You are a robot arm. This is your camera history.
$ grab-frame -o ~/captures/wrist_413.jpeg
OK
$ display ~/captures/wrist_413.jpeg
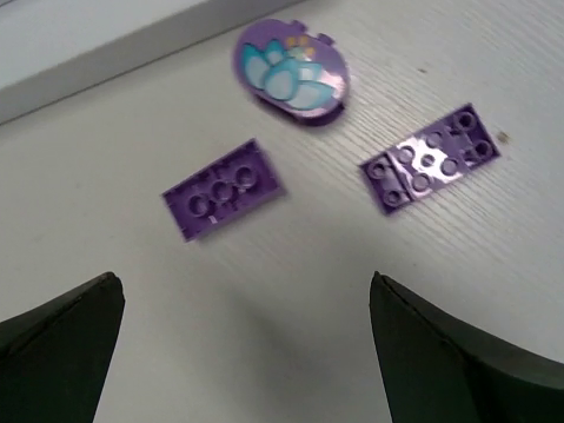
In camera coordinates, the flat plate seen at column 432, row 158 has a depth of 23.3 cm.
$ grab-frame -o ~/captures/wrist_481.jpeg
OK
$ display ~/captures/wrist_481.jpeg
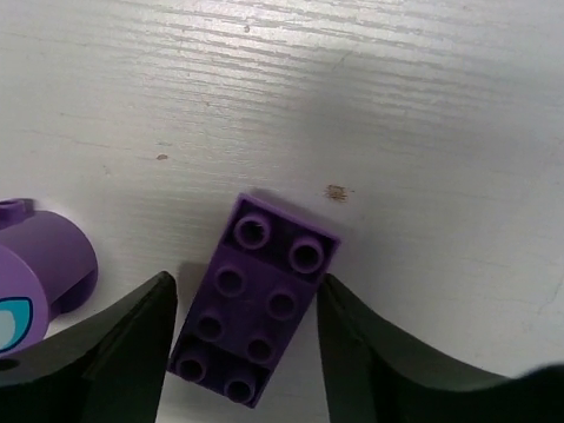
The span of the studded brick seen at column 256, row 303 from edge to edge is 3.1 cm.
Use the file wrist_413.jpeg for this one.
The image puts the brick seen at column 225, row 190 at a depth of 26.2 cm.
